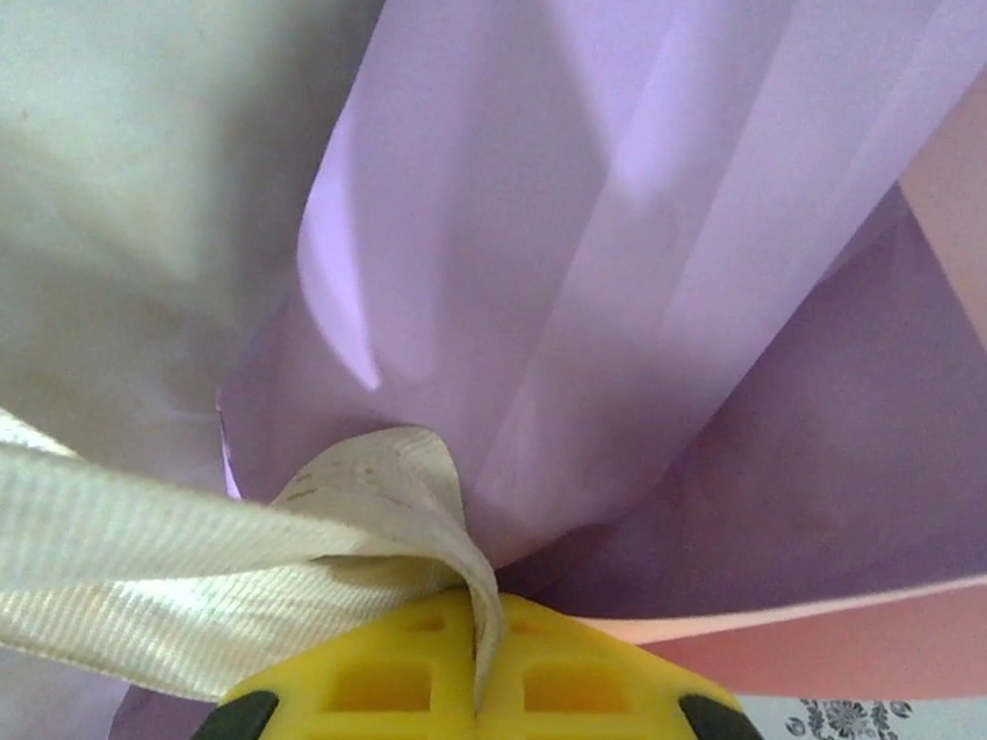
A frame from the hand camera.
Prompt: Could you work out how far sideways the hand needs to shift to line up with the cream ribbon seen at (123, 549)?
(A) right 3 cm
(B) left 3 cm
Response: (B) left 3 cm

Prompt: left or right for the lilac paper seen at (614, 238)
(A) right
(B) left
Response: (A) right

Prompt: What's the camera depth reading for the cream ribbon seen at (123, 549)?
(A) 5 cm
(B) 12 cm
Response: (A) 5 cm

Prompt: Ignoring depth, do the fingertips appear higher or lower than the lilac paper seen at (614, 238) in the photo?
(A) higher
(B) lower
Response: (B) lower

